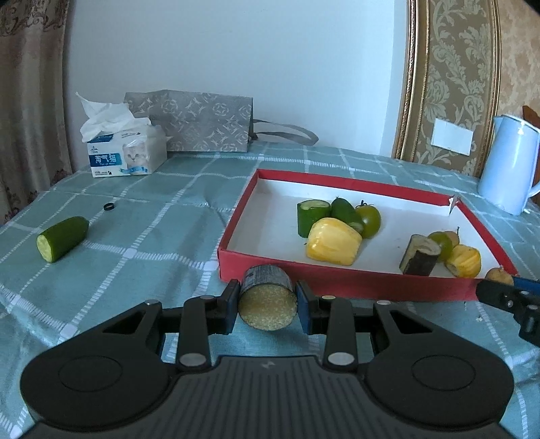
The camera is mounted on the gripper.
**Question:** Please compare the point at (302, 160) and the point at (350, 56) and say which is nearer to the camera.
**Answer:** point at (302, 160)

**Question:** Work out which of the point at (182, 178) and the point at (63, 143) is closer to the camera.
**Answer:** point at (182, 178)

**Question:** camera to the point at (187, 201) distance pls
(Unit: mm) Digits only.
**Answer:** 321

**Question:** distance camera the point at (445, 210)
(Unit: mm) Digits only.
**Answer:** 326

**Question:** What's the depth of the point at (366, 53) in this frame? (Unit: mm) Digits only.
**Answer:** 611

**Question:** how far is it the point at (187, 201) to the point at (350, 56)
(Unit: mm) Digits only.
**Answer:** 680

